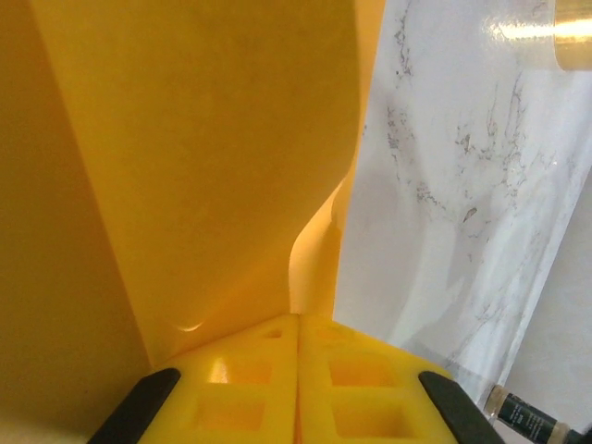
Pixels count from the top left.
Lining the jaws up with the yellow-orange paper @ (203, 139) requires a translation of 1.6 centimetres to the left and 5.5 centimetres up.
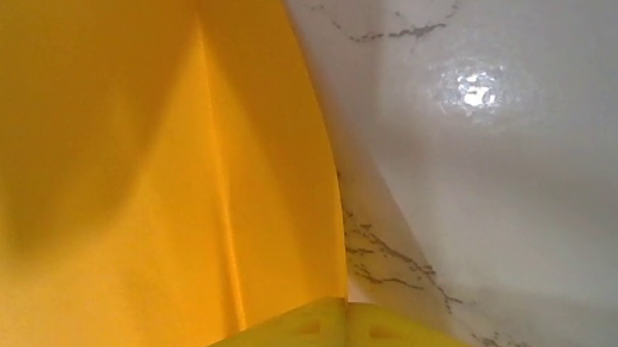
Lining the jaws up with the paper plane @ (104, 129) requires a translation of 4.7 centimetres to the left and 2.5 centimetres up.
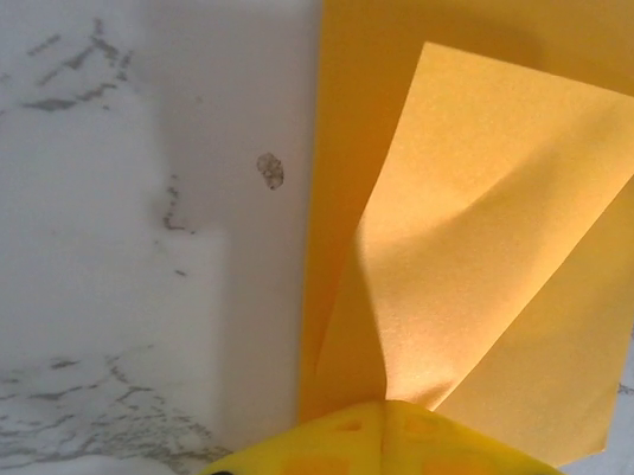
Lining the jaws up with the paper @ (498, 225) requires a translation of 2.3 centimetres to the right and 3.6 centimetres up.
